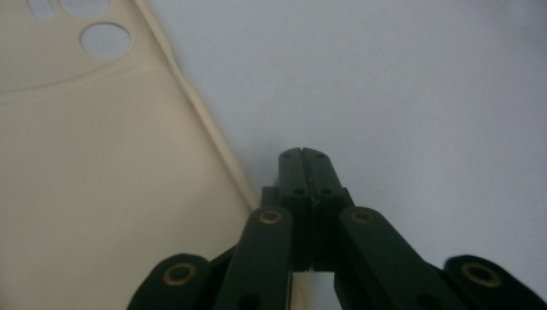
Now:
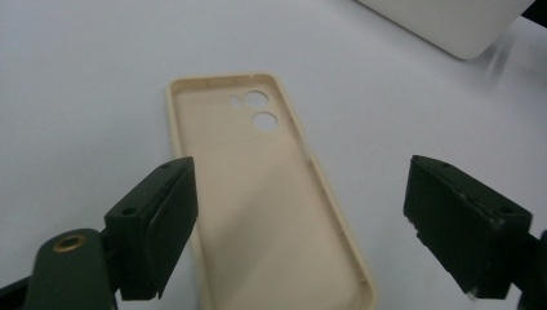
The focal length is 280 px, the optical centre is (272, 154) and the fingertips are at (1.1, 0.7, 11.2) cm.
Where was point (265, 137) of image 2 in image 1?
[106, 67]
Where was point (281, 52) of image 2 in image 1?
out of view
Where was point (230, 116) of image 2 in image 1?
[34, 35]
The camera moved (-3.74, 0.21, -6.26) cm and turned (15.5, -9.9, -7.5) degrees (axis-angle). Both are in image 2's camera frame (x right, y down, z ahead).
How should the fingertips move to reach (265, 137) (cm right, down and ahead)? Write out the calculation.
In image 1: (106, 67)
Lens distortion: small
Without the rotation = (106, 67) rotated by (-15.5, 9.9, 7.5) degrees = (179, 134)
Parallax in x = 179 − 265 = -86 px
Pixels from centre = 179 − 272 = -93 px
Depth = (focal length × move right − pixels from centre × move ahead) ÷ parallax = (280 × (-3.74) − (-93) × (-6.26)) ÷ (-86) = (-1047.2 − 582.18) ÷ (-86) = -1629.38 ÷ (-86) = 18.9 cm
Right of the camera = (x − centre x) × depth ÷ focal length = (265 − 272) × 18.9 ÷ 280 = -0.5 cm
Down from the camera = (y − centre y) × depth ÷ focal length = (137 − 154) × 18.9 ÷ 280 = -1.1 cm
Offset = (right, down, depth) − fingertips = (-0.5, -1.1, 18.9) − (1.1, 0.7, 11.2) = (-1.6, -1.8, 7.7) cm
Between the fingers? no
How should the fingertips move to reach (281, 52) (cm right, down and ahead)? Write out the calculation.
In image 1: out of view, so can't triangulate
Depth ≈ 24.7 cm
Right of the camera = (x − centre x) × depth ÷ focal length = (281 − 272) × 24.7 ÷ 280 = 0.8 cm
Down from the camera = (y − centre y) × depth ÷ focal length = (52 − 154) × 24.7 ÷ 280 = -9.0 cm
Offset = (right, down, depth) − fingertips = (0.8, -9.0, 24.7) − (1.1, 0.7, 11.2) = (-0.3, -9.7, 13.5) cm
Between the fingers? no
